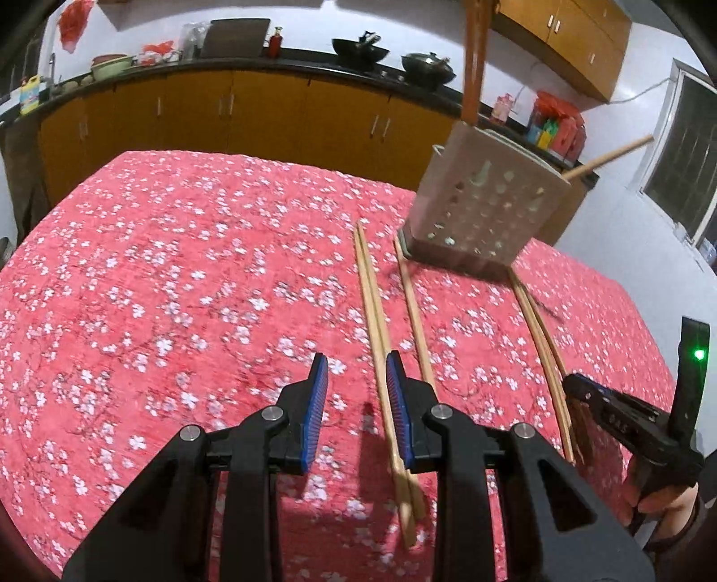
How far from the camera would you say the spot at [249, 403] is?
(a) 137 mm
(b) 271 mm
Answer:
a
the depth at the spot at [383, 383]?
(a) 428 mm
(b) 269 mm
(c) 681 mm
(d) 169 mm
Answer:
d
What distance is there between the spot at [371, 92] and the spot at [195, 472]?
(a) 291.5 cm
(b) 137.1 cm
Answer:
b
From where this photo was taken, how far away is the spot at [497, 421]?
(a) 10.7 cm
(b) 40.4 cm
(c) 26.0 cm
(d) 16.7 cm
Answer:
d
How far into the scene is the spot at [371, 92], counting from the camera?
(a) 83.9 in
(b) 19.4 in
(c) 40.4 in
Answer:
c
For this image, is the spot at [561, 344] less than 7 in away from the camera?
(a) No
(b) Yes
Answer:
a
